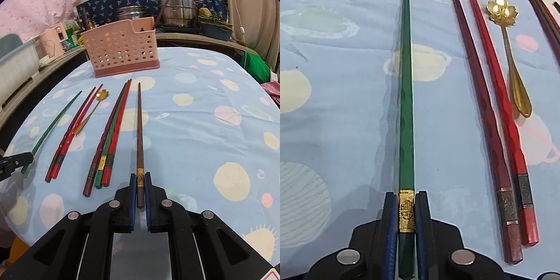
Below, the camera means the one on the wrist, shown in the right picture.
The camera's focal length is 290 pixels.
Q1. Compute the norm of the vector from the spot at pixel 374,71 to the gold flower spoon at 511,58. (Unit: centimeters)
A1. 10.1

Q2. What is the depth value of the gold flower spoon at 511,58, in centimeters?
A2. 20.2

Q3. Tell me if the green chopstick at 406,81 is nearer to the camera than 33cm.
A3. Yes

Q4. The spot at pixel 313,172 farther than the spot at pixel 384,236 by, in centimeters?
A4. 5.5

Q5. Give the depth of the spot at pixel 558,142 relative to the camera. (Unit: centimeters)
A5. 17.2

